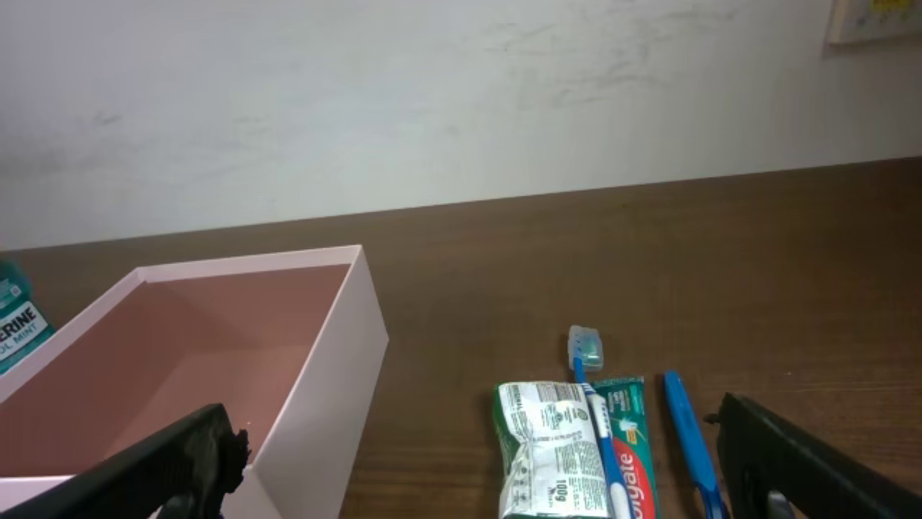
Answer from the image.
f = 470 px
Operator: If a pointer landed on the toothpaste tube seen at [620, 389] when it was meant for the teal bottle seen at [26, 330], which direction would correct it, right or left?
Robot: left
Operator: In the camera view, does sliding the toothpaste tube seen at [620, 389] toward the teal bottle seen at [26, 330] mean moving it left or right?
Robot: left
